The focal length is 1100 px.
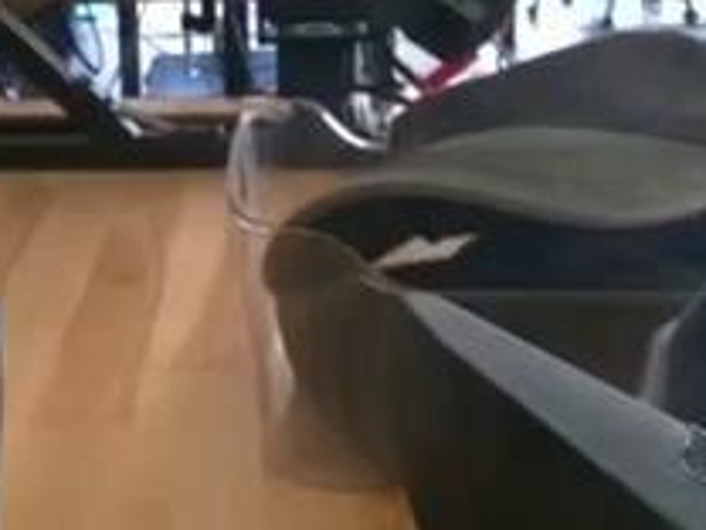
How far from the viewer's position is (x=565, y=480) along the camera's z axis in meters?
0.08

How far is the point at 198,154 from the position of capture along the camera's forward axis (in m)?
0.76

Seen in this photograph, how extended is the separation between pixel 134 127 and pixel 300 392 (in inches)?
15.27

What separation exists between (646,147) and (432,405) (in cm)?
30.8

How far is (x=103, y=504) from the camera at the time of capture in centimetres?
40.8

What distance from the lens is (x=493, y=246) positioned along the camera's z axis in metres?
0.37

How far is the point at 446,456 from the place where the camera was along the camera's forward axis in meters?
0.10

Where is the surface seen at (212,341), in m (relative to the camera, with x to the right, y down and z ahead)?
(-0.068, 0.036, 0.530)

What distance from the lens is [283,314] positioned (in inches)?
15.81

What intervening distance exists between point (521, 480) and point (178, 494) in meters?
0.35

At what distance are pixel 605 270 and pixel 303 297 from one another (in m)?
0.10

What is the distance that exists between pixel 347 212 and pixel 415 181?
0.03 meters

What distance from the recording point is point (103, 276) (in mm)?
591

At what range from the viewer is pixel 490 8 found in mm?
596

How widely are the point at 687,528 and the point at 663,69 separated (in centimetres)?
37.2

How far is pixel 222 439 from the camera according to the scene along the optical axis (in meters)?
0.45

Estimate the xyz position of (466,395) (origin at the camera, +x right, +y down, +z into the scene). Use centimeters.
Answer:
(0.9, 1.0, 9.5)

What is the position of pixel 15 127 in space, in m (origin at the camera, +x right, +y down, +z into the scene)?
(-0.245, -0.099, 0.774)
